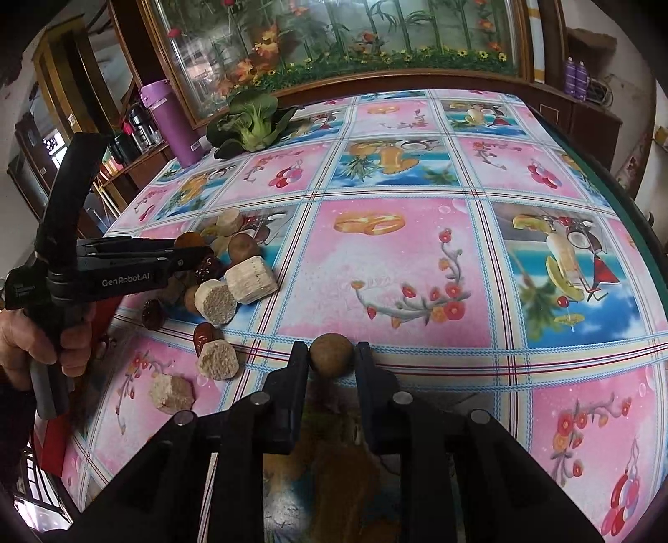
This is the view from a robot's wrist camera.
Input: please estimate depth for the bok choy @ column 251, row 121
(in cm) Use a full sentence.
Output: Seen from the camera, the bok choy @ column 251, row 121 lies at a depth of 32.2 centimeters.
Input: please estimate depth for point column 485, row 334
(in cm) Use a full sentence.
Output: Seen from the camera, point column 485, row 334 lies at a depth of 11.7 centimeters.
Input: please estimate depth for the purple bottle @ column 169, row 121
(in cm) Use a full sentence.
Output: Seen from the camera, the purple bottle @ column 169, row 121 lies at a depth of 36.9 centimeters.
Input: please estimate depth for point column 402, row 161
(in cm) Use a full sentence.
Output: Seen from the camera, point column 402, row 161 lies at a depth of 23.9 centimeters.
Input: please estimate depth for the small brown round fruit @ column 332, row 356
(in cm) Use a full sentence.
Output: Seen from the camera, the small brown round fruit @ column 332, row 356 lies at a depth of 11.5 centimeters.
